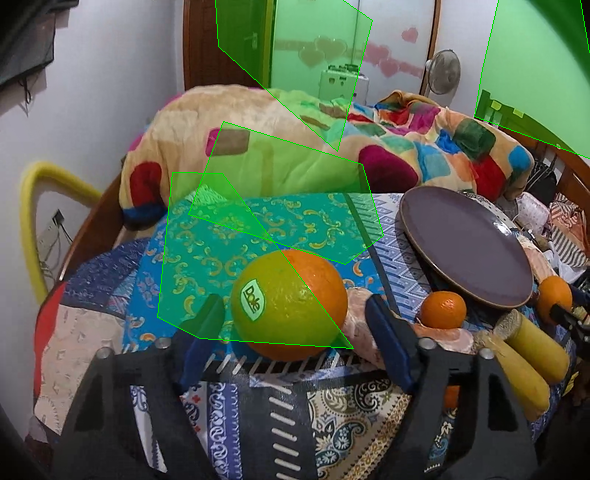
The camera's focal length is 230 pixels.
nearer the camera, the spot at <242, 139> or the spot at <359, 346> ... the spot at <359, 346>
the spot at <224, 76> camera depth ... 190.5 cm
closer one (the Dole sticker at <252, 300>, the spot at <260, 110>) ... the Dole sticker at <252, 300>
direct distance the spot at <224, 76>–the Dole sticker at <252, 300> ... 263.2 cm
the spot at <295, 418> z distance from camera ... 9.9 cm
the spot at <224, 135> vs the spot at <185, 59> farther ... the spot at <185, 59>
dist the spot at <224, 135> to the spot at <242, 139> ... 4.4 cm
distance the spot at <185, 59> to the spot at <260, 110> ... 218.0 cm
